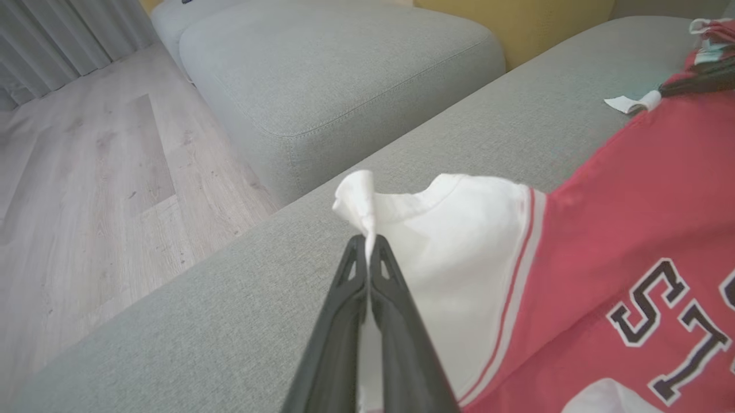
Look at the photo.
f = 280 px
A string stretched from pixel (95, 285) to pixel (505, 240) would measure 106.3 cm.
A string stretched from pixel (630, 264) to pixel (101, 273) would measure 113.7 cm.
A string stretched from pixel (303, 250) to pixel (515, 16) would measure 67.6 cm.
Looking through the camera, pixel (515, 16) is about 57.8 cm away.
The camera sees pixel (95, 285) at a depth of 76.4 cm.
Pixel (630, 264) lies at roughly 16.7 cm from the camera.
